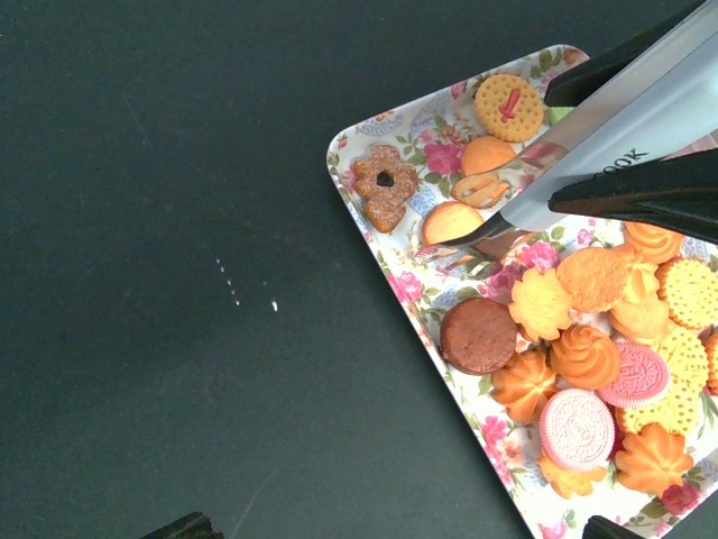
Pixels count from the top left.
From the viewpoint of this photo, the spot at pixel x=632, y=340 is 0.283m away.
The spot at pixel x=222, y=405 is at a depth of 0.265m.
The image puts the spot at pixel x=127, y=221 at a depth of 0.284m.
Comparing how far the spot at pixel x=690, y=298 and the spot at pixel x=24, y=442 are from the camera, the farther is the spot at pixel x=690, y=298.
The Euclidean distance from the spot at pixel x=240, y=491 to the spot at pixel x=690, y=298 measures 0.295m.
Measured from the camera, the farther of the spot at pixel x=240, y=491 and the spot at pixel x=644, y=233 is the spot at pixel x=644, y=233.
